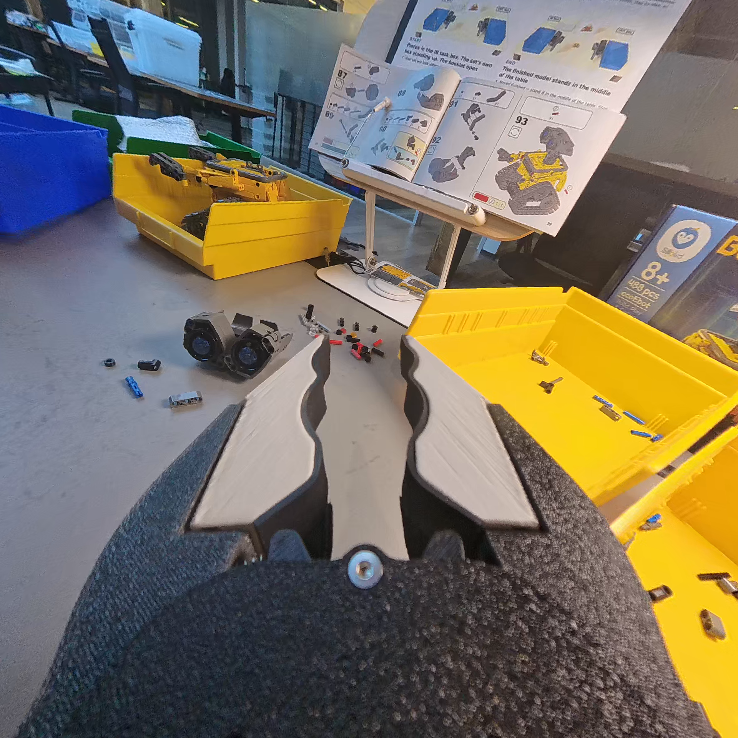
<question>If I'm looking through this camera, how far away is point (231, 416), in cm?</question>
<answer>Roughly 8.9 cm</answer>
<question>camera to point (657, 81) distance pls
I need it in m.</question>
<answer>Roughly 2.440 m</answer>
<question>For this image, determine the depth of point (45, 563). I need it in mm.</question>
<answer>Roughly 161 mm</answer>
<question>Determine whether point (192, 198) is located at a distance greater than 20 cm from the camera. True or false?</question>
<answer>True</answer>
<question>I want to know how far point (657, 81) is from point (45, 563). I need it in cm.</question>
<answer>Roughly 409.1 cm</answer>
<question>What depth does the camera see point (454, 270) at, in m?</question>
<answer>Roughly 2.146 m</answer>
